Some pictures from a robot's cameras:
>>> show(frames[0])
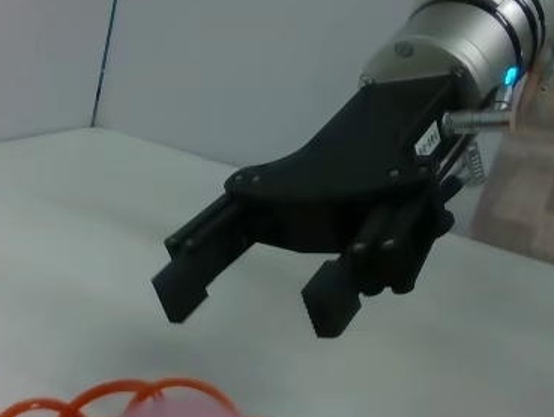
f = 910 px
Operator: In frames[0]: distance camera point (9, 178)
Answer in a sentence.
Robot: In camera coordinates, point (9, 178) has a depth of 62.9 cm.
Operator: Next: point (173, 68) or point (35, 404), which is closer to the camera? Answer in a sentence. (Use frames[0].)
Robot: For point (173, 68) versus point (35, 404), closer to the camera is point (35, 404).
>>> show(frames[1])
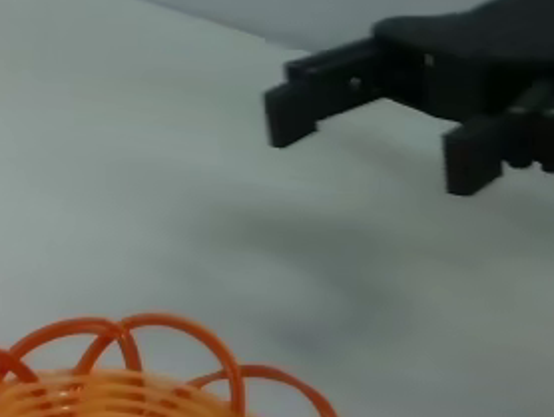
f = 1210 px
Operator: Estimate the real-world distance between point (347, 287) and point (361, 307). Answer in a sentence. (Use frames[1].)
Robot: Between point (347, 287) and point (361, 307), the distance is 1.6 cm.
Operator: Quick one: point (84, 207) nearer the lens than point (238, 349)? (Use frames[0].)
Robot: Nope
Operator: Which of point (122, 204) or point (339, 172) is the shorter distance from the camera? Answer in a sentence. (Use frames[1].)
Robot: Of point (122, 204) and point (339, 172), the shallower in depth is point (122, 204).
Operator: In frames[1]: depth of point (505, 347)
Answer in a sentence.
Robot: From where the picture was taken, point (505, 347) is about 46.2 cm away.
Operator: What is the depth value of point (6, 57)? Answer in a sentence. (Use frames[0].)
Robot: The estimated depth of point (6, 57) from the camera is 69.3 cm.
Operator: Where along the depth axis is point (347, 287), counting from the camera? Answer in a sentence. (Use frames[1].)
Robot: The depth at point (347, 287) is 47.6 cm.
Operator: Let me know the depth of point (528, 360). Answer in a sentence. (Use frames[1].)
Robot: The estimated depth of point (528, 360) from the camera is 45.8 cm.
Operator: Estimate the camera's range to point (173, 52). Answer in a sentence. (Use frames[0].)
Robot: Point (173, 52) is at a depth of 83.9 cm.
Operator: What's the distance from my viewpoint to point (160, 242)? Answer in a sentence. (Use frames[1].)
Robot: Point (160, 242) sits 47.1 cm from the camera.
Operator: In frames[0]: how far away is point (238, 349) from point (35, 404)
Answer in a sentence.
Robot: The distance separating point (35, 404) and point (238, 349) is roughly 17.5 cm.
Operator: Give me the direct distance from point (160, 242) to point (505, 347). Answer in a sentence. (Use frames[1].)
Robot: As the crow flies, point (160, 242) to point (505, 347) is 13.5 cm.
